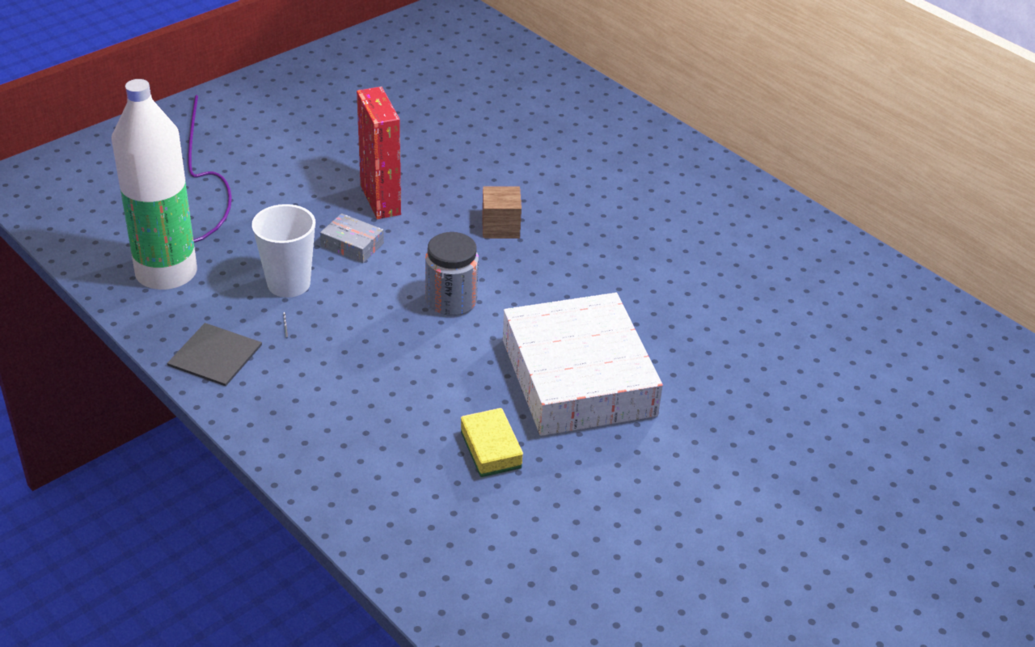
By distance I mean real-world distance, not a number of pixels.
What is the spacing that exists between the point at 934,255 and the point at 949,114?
23.0 cm

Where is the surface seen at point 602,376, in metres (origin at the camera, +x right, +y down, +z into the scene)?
(0.111, 0.069, 1.862)

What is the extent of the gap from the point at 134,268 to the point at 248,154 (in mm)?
338

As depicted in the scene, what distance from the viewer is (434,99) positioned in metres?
2.449

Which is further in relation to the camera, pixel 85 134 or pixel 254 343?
pixel 85 134

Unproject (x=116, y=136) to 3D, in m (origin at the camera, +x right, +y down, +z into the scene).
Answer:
(-0.533, -0.248, 1.903)

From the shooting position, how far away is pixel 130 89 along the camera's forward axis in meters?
1.865

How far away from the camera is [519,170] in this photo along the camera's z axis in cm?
230.1

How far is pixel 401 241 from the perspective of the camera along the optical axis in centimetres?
215.1

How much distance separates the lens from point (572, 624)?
5.362 feet

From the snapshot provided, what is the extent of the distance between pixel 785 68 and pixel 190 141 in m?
0.951

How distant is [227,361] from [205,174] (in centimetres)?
44.3

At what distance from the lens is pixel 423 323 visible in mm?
2013

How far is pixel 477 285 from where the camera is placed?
79.83 inches

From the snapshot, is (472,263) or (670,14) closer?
(472,263)

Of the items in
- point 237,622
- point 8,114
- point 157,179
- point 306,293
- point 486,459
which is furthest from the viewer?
point 237,622

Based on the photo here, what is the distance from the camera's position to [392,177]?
7.045ft

